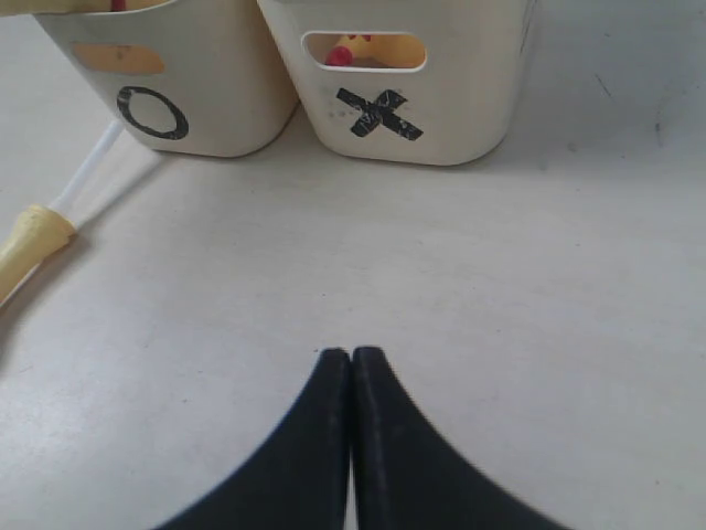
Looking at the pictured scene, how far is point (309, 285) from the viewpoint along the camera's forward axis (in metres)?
0.367

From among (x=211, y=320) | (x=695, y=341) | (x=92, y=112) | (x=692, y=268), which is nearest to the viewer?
(x=695, y=341)

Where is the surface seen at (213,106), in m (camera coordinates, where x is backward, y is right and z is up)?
(-0.394, -0.099, 0.098)

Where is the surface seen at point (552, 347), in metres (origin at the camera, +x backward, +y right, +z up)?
(-0.304, 0.112, -0.058)

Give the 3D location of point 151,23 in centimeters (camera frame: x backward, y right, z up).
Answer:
(-33.7, -12.2, 13.4)

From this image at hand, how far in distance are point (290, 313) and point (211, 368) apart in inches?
2.37

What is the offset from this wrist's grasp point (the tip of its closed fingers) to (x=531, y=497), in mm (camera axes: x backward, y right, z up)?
(-142, 87, -90)

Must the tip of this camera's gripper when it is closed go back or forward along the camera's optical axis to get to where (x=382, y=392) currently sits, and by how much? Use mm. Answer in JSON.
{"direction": "back", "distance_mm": 26}

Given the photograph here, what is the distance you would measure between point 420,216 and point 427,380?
12.1cm

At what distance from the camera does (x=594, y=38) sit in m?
0.456

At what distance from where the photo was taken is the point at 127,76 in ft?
1.274

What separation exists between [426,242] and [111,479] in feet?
0.781

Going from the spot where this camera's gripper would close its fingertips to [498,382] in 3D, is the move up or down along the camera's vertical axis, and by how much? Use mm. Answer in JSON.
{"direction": "down", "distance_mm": 45}

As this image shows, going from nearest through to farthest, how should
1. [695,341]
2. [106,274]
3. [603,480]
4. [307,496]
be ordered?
[307,496] → [603,480] → [695,341] → [106,274]

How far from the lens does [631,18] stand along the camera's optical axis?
1.513 ft

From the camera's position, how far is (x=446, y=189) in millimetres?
392

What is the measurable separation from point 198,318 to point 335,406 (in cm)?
30.0

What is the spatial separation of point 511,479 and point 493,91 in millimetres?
231

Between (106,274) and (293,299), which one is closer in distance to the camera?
(293,299)

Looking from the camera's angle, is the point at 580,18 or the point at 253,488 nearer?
the point at 253,488

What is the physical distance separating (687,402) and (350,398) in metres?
0.250

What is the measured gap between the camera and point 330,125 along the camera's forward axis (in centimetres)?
40.5

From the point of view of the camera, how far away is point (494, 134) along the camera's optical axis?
38.9 centimetres

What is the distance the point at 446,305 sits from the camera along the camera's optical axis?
33.5 centimetres

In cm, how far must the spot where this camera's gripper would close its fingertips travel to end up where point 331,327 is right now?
22.4

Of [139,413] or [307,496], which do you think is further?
[139,413]

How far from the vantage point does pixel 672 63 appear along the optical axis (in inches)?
16.45
